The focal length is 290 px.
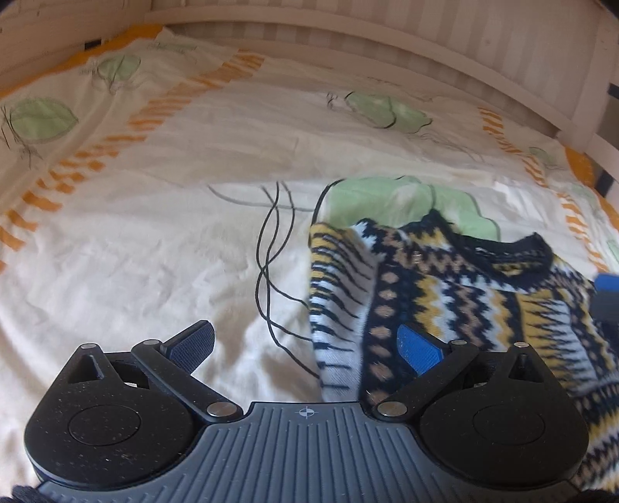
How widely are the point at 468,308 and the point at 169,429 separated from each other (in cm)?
21.3

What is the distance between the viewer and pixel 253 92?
52.3cm

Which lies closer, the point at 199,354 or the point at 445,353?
the point at 445,353

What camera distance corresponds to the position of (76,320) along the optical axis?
0.144 metres

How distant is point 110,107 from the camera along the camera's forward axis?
0.406m

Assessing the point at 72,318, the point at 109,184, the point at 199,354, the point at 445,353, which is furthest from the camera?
the point at 109,184

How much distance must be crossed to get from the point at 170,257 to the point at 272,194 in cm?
11.4

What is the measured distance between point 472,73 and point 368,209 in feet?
3.173

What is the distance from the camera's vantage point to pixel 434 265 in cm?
23.6

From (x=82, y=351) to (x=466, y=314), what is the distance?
0.760 feet

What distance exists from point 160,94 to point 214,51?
1.203 feet

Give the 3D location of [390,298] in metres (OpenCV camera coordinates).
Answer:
(0.061, 0.028, 0.200)

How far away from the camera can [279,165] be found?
337 millimetres

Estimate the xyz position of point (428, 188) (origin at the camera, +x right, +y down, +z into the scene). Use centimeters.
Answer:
(14.5, -8.4, 31.5)

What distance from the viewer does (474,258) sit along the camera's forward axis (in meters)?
0.255

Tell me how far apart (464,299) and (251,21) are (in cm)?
109.6

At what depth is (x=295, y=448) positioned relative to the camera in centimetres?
5.0

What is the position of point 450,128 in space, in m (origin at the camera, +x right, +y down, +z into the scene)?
(0.364, -0.327, 0.605)

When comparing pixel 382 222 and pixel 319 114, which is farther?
pixel 319 114

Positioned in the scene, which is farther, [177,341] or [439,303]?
[439,303]

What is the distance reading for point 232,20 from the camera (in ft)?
2.436

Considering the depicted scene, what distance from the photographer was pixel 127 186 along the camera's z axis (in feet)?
0.824

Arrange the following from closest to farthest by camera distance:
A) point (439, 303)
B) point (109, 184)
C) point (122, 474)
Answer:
point (122, 474) → point (439, 303) → point (109, 184)
